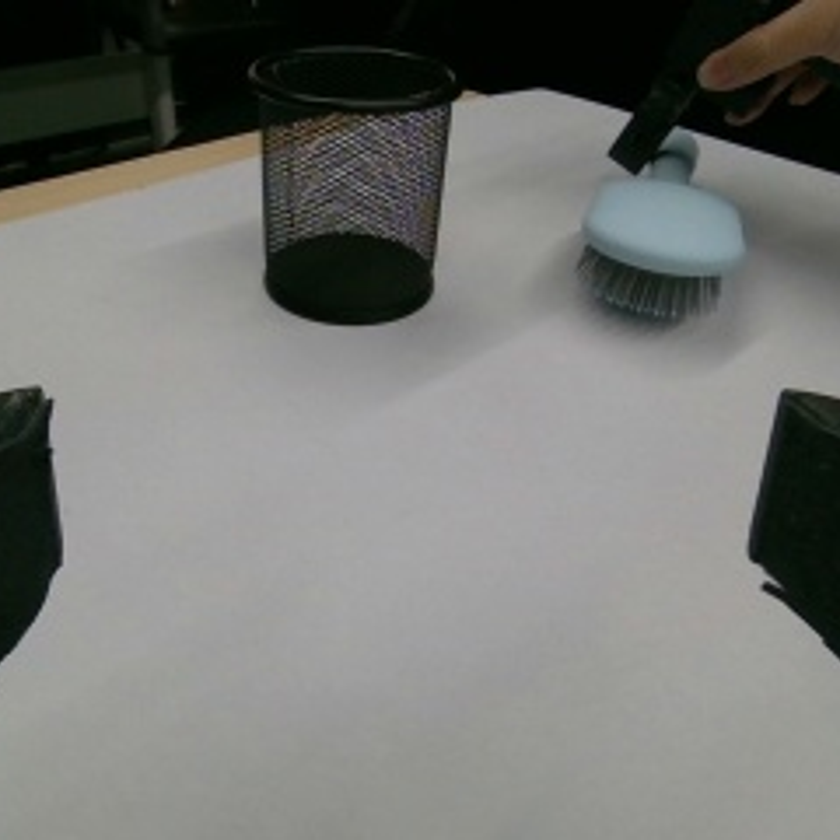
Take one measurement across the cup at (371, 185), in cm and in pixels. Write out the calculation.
Real size ≈ 7.7 cm
Endpoints: (264, 185), (442, 185)
Size in the image = 442 − 264 = 178 px
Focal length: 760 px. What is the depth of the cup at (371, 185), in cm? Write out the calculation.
Depth = focal length × real size / size in the image = 760 × 7.7 / 178 = 32.9 cm
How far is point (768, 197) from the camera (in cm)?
49.4
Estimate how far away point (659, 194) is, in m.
0.381
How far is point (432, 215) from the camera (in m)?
0.337
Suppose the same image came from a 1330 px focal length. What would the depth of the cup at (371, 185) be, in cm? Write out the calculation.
Depth = focal length × real size / size in the image = 1330 × 7.7 / 178 = 57.5 cm
